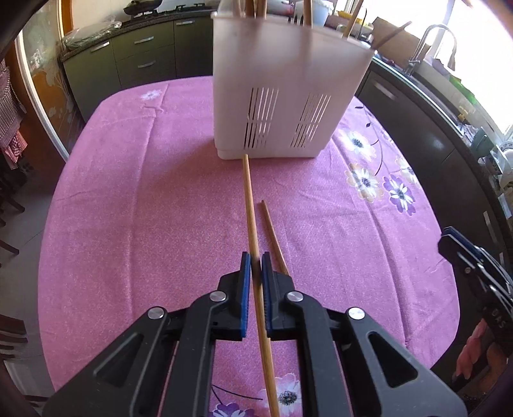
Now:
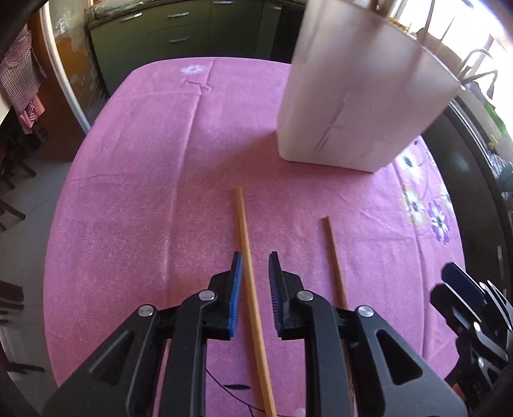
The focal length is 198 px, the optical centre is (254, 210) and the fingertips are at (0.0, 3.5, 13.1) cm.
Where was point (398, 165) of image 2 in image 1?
[344, 147]
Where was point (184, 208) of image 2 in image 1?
[141, 209]
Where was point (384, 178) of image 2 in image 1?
[327, 161]
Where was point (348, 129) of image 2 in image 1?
[269, 121]
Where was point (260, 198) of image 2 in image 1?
[201, 194]
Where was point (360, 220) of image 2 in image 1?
[299, 200]
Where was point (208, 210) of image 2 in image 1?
[159, 208]
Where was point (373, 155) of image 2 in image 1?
[304, 140]
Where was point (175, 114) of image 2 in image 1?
[134, 136]
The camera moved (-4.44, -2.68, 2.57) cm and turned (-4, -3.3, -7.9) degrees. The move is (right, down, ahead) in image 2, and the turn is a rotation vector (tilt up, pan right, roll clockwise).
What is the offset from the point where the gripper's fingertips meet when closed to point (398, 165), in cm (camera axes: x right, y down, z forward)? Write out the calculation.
Same point in image 1: (344, 147)
Lens distortion: too large to triangulate
Depth ≈ 22.5 cm
Right of the camera ≈ 20.8 cm
Down from the camera ≈ -6.4 cm
From the fingertips = (right, down, depth) − fingertips = (20.8, -6.4, 22.5) − (0.0, 3.5, 13.1) = (20.8, -9.9, 9.4) cm
If I closed now, would that point be between the fingertips? no
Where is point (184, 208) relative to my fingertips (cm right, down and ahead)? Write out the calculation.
Same point in image 1: (141, 209)
Lens distortion: too large to triangulate
Depth ≈ 15.7 cm
Right of the camera ≈ -5.9 cm
Down from the camera ≈ -0.1 cm
From the fingertips = (right, down, depth) − fingertips = (-5.9, -0.1, 15.7) − (0.0, 3.5, 13.1) = (-5.9, -3.6, 2.6) cm
If I closed now, would that point be between the fingertips? no
